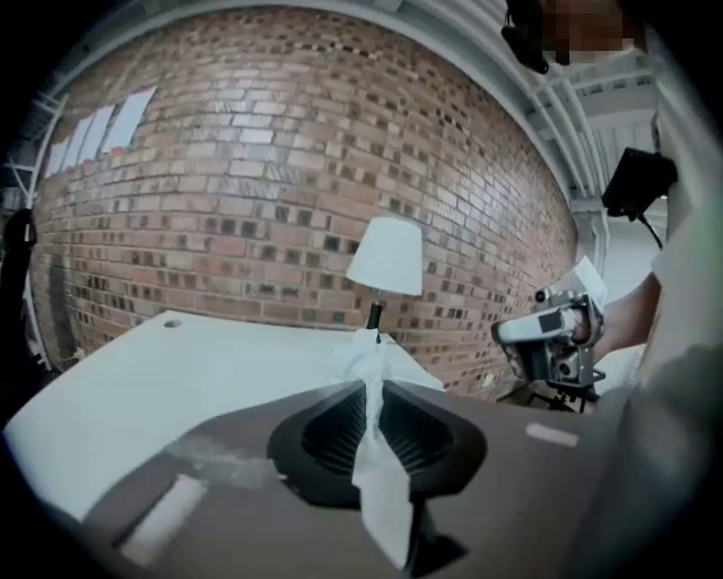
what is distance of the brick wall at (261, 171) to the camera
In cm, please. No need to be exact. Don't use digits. forty-one centimetres
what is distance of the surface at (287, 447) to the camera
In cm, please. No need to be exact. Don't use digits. four centimetres
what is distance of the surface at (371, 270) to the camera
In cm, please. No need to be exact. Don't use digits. thirty-nine centimetres
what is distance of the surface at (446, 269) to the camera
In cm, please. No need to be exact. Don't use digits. seventy centimetres
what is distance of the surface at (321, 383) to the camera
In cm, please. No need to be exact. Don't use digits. thirty-two centimetres
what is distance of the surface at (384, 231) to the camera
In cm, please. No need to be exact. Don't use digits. forty centimetres
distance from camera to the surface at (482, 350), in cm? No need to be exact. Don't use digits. ninety-three centimetres
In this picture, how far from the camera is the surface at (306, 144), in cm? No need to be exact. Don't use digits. forty-two centimetres
